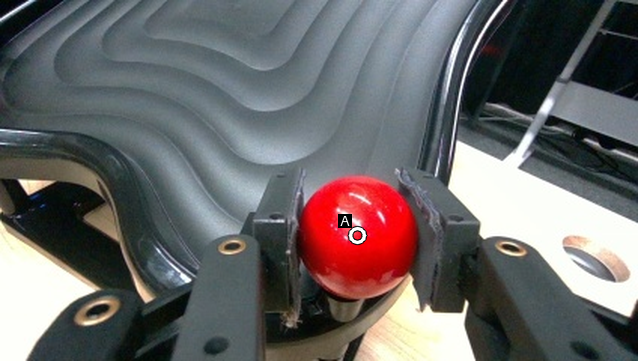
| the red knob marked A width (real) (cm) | 3.1 |
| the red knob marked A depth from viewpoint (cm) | 7.8 |
